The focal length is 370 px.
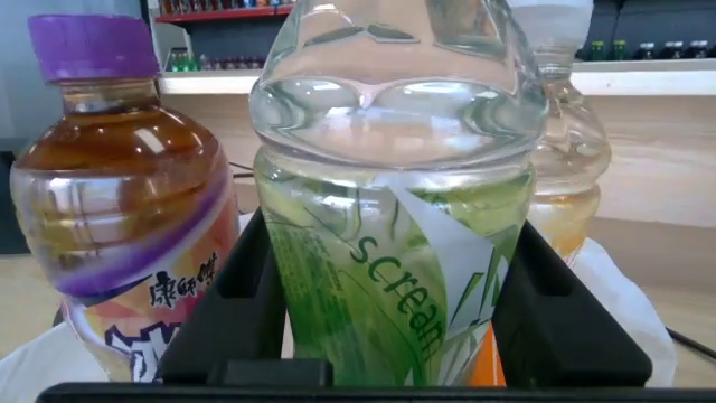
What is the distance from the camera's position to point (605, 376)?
2.50 inches

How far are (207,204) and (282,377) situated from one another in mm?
69

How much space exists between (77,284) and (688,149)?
50.1 cm

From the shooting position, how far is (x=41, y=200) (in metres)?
0.10

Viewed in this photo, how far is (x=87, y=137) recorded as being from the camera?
0.10 metres

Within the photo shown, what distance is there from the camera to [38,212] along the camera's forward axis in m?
0.10

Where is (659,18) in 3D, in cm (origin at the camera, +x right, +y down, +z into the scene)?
(122.2, -73.6, 147.3)

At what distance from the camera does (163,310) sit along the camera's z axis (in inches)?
4.23

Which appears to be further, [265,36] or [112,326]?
[265,36]

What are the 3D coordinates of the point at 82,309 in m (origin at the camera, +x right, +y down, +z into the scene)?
(-0.077, 0.030, 0.102)

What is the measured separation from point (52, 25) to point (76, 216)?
0.05 m

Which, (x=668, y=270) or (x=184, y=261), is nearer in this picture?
(x=184, y=261)

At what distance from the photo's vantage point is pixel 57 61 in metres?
0.09

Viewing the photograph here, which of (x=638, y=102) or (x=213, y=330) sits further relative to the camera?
(x=638, y=102)

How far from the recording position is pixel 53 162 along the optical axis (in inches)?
3.81

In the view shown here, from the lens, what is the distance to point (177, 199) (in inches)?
4.09

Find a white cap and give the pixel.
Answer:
(554, 22)

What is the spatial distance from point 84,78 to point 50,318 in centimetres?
33.9
